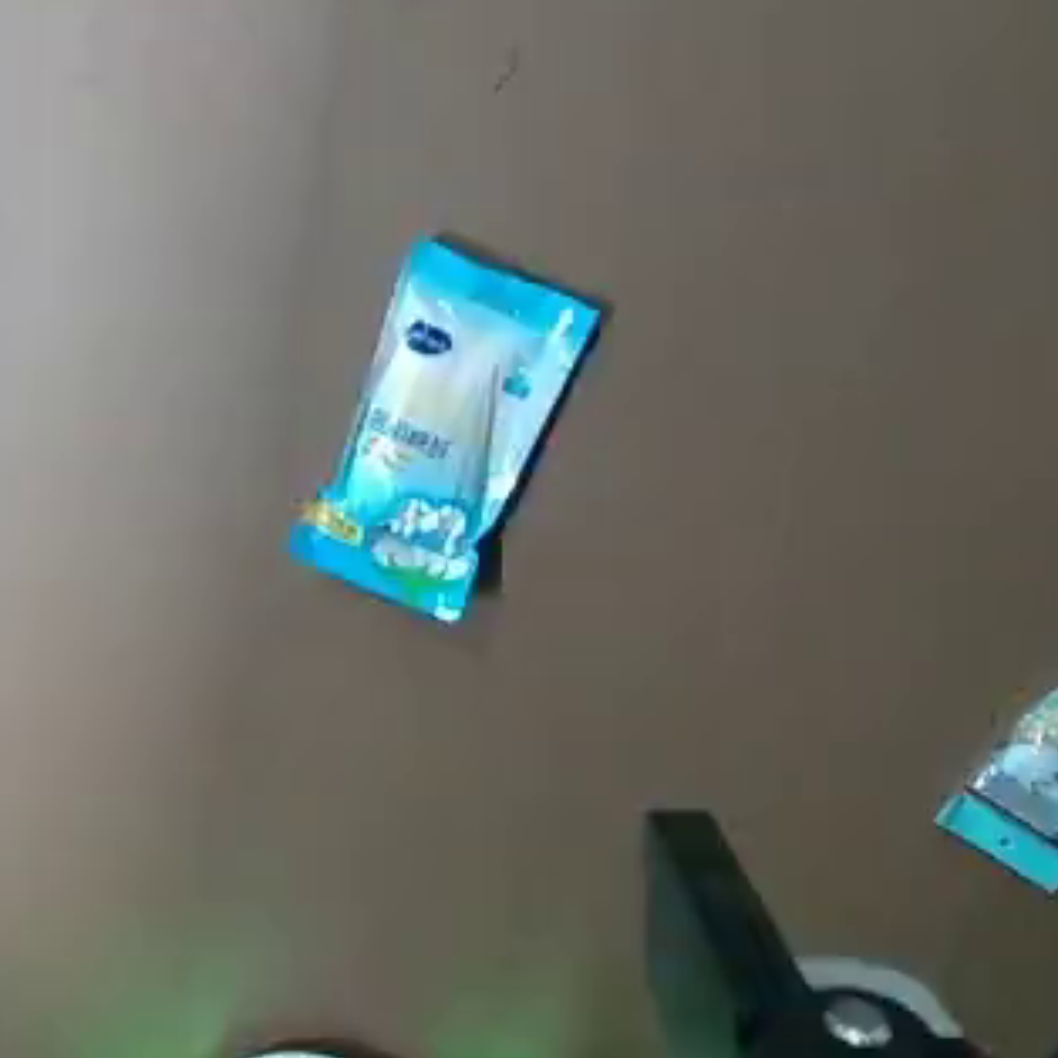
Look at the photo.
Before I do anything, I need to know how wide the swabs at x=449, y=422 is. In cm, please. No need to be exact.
9 cm

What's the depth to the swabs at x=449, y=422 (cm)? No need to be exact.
64 cm

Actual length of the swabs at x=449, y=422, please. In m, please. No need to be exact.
0.18 m

